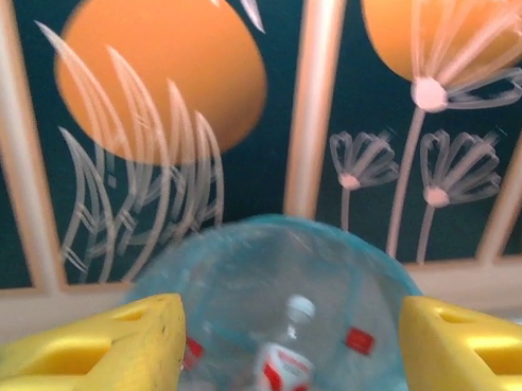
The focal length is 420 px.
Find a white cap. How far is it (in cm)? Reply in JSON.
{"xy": [298, 303], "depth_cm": 50.5}
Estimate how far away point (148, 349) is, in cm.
7.3
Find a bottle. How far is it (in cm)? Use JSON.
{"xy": [283, 369], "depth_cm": 42.3}
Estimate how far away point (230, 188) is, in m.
0.569
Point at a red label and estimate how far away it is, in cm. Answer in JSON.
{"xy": [359, 340], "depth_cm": 43.6}
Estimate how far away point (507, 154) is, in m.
0.630
